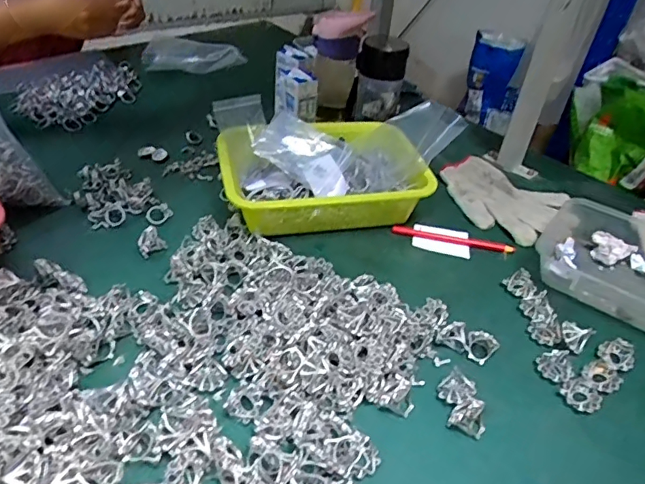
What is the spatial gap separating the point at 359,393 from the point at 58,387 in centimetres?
26.1

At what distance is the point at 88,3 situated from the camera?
2.296ft

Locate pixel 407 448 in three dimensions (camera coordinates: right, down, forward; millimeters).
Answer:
(74, 180, 443)

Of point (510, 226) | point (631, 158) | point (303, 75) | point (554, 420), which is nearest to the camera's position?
point (554, 420)

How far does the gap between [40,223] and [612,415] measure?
0.707 m

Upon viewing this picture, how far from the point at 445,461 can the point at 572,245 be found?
0.376m

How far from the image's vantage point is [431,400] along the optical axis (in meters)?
0.485

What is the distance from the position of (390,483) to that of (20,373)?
1.025 feet

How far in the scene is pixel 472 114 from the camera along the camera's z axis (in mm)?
2736

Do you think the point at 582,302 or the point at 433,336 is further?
the point at 582,302

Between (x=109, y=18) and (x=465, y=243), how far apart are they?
62.1 centimetres

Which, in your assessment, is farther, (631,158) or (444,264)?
(631,158)

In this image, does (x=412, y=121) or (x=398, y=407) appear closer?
(x=398, y=407)

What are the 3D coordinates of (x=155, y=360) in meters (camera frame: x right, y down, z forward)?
(-0.154, 0.109, 0.468)

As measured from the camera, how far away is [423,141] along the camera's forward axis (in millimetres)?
781

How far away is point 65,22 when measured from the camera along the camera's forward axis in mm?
707

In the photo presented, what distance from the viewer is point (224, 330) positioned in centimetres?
51.4

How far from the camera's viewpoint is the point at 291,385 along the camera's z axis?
1.485 ft

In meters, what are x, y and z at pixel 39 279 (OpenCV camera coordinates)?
(-0.310, 0.041, 0.558)

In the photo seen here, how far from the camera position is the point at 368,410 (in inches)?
18.43

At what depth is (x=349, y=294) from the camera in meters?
0.542

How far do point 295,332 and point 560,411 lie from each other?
26.3 cm

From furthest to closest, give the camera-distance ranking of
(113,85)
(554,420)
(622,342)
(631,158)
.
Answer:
(631,158) → (113,85) → (622,342) → (554,420)
